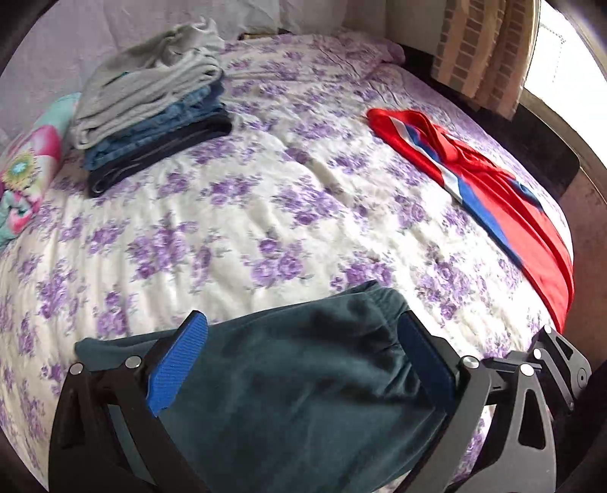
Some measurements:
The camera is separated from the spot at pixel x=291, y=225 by 21.3 cm.
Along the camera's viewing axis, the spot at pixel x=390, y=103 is 45.7 cm out.
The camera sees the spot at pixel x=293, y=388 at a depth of 11.9 cm.
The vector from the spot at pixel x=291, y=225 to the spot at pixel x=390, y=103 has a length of 46.9 cm.
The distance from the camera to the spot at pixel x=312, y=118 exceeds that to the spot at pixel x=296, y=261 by 16.0 cm.
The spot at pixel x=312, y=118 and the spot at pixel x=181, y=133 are 21.4 cm apart.
